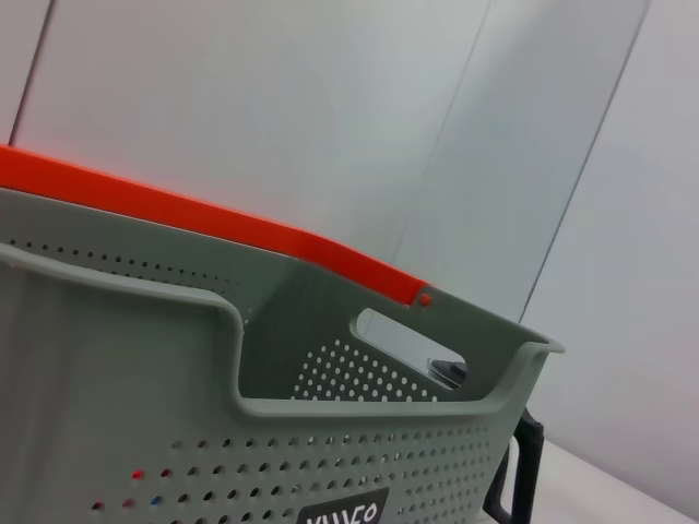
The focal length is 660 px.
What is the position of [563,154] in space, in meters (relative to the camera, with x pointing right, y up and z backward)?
(0.287, 0.146, -0.874)

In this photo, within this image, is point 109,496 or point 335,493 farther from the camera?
point 335,493

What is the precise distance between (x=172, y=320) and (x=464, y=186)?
58.1 centimetres

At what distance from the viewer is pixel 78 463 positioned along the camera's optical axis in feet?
0.643

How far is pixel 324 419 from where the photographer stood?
0.834ft

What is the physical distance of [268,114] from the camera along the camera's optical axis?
1.676ft

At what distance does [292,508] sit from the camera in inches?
10.49

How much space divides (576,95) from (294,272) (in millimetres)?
492

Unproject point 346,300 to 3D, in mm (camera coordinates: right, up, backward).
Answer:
(3, -28, -536)

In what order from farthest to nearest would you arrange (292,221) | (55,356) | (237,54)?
(292,221) → (237,54) → (55,356)

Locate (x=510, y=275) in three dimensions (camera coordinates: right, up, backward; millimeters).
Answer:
(226, -13, -899)

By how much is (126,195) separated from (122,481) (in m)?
0.270

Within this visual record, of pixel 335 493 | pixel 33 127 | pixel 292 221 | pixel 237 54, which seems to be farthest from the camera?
pixel 292 221

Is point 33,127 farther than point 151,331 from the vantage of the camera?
Yes

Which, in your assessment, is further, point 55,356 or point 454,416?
point 454,416

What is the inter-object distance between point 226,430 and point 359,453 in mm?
76

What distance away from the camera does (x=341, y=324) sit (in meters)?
0.536

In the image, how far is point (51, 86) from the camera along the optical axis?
0.395 meters

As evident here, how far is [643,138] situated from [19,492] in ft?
2.915

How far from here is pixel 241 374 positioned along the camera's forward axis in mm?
549

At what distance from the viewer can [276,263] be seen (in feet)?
1.780

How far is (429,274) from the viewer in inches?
29.64

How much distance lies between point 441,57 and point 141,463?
20.30 inches
